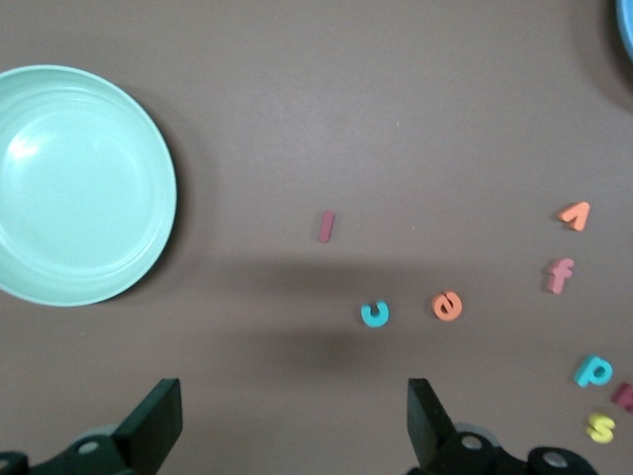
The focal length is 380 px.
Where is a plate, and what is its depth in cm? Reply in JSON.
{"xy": [89, 177], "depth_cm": 33.4}
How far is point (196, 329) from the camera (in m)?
0.356
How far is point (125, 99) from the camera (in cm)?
30.8
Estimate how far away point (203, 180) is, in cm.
34.0
